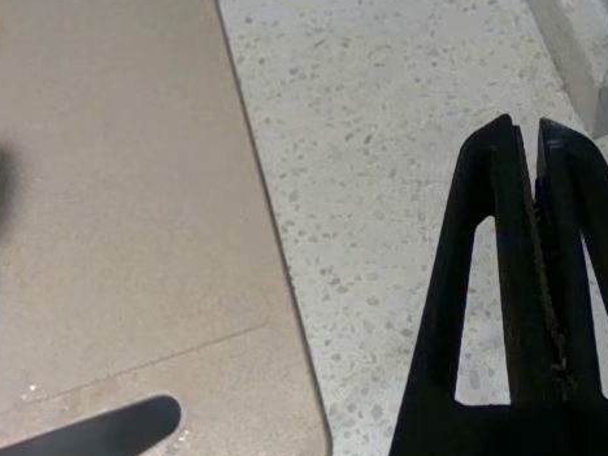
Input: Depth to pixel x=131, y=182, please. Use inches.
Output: 14.1 inches.
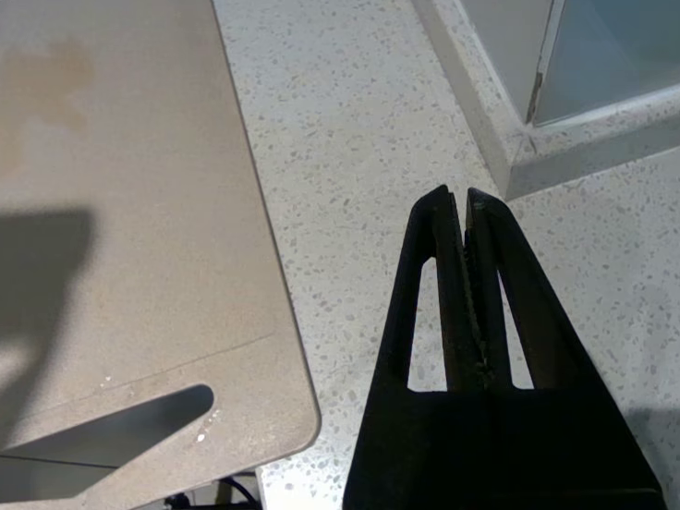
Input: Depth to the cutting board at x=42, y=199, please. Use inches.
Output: 14.7 inches.
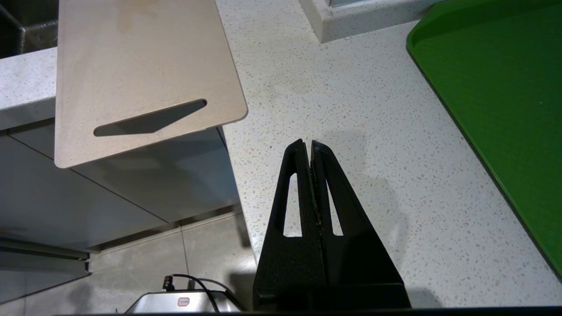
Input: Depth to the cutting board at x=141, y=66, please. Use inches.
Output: 16.0 inches.
